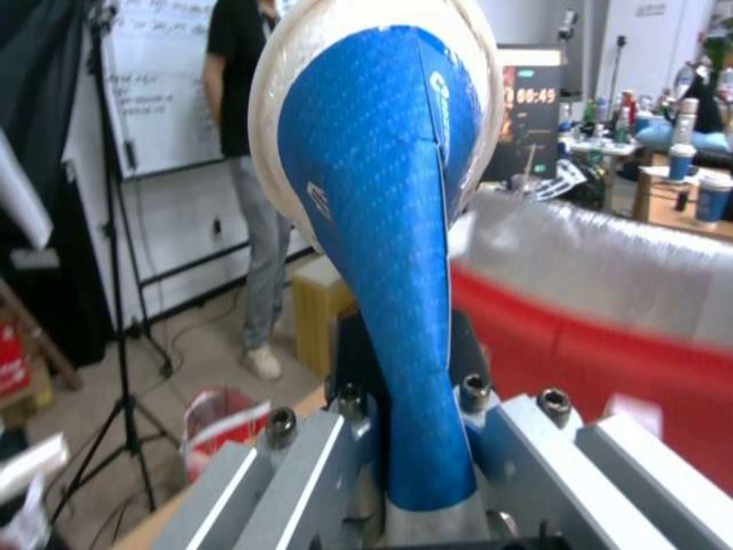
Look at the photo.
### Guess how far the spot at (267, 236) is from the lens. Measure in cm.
167.4 centimetres

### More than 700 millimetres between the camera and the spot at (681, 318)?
Nope

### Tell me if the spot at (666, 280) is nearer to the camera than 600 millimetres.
Yep

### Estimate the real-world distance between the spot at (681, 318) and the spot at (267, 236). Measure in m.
1.530 metres

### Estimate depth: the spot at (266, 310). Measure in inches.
69.8 inches

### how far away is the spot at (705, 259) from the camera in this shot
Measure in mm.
332 millimetres

